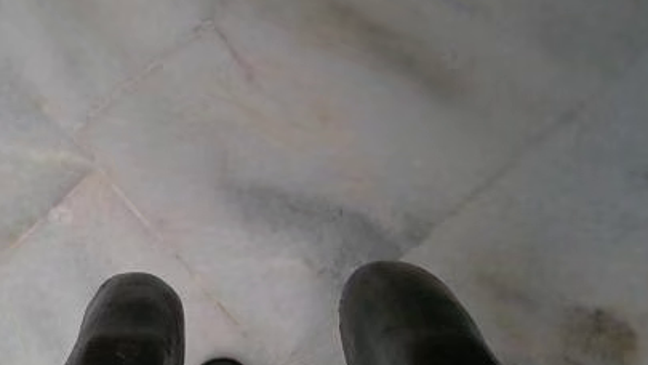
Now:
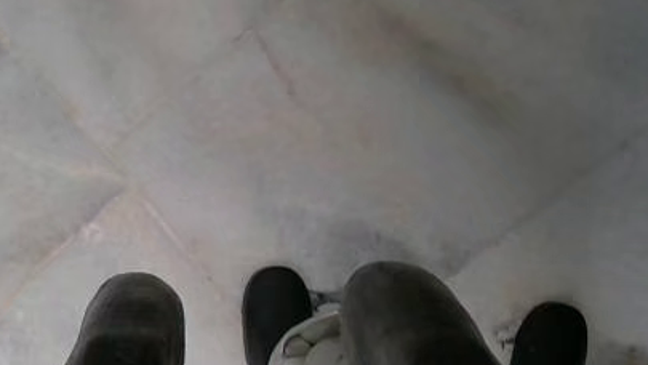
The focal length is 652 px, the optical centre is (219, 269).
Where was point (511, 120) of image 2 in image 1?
[460, 96]
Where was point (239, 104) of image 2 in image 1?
[200, 89]
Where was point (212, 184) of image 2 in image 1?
[176, 165]
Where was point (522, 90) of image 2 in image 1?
[468, 68]
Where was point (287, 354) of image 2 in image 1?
moved
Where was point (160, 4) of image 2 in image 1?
out of view
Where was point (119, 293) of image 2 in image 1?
on the gripper
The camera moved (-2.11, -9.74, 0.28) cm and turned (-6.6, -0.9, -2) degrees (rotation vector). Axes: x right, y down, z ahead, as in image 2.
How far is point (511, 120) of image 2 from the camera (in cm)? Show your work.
In image 1: (460, 96)
Lens distortion: small
With the camera's turn undone = (460, 96) rotated by (6.6, 0.9, 2) degrees = (489, 21)
Disparity in y = 21 − 120 = -99 px
Pixels from centre = 21 − 269 = -248 px
Depth = (focal length × move down − pixels from centre × move ahead) / disparity = (652 × (-9.74) − (-248) × 0.28) / (-99) = (-6350.48 − (-69.44)) / (-99) = -6281.04 / (-99) = 63.4 cm
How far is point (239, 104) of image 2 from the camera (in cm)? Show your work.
In image 1: (200, 89)
Lens distortion: small
With the camera's turn undone = (200, 89) rotated by (6.6, 0.9, 2) degrees = (218, 5)
Disparity in y = 5 − 104 = -99 px
Pixels from centre = 5 − 269 = -264 px
Depth = (focal length × move down − pixels from centre × move ahead) / disparity = (652 × (-9.74) − (-264) × 0.28) / (-99) = (-6350.48 − (-73.92)) / (-99) = -6276.56 / (-99) = 63.4 cm
